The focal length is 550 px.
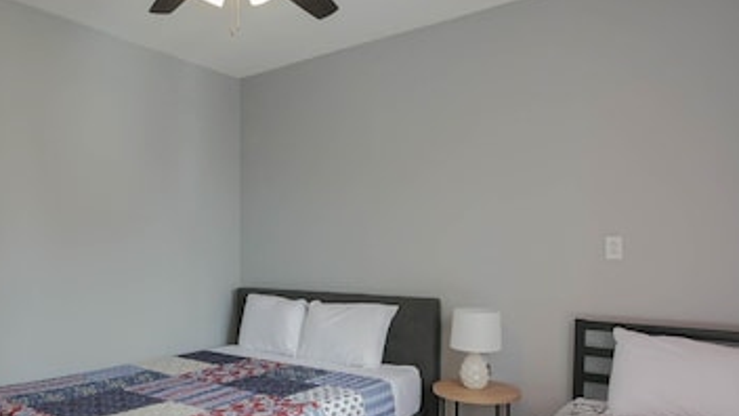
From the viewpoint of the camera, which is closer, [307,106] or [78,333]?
[78,333]

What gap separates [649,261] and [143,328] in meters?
3.01

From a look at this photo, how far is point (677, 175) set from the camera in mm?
2991

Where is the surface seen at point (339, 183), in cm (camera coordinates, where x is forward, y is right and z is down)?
(396, -25, -16)

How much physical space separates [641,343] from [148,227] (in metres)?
2.96

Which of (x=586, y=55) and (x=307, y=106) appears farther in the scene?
(x=307, y=106)

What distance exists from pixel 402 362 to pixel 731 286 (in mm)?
1685

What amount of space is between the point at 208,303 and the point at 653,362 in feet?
9.43

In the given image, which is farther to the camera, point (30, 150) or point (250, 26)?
point (250, 26)

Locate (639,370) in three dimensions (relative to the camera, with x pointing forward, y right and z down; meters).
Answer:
(2.67, 1.20, 0.76)

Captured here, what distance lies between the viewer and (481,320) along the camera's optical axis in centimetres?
302

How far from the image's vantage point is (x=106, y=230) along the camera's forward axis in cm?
332

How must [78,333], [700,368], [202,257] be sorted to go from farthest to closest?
[202,257] → [78,333] → [700,368]

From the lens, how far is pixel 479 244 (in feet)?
11.3

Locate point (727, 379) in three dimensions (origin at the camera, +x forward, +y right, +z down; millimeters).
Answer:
(2542, 1479, 744)

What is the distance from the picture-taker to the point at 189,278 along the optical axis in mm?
3904

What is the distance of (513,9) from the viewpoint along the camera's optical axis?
3458 mm

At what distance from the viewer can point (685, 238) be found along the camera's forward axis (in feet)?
9.66

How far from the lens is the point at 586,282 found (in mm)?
3137

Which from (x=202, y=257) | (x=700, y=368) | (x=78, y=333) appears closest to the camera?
(x=700, y=368)

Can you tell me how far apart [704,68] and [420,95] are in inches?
56.6

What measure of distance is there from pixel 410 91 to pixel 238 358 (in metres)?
2.08

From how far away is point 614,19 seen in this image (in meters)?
3.20
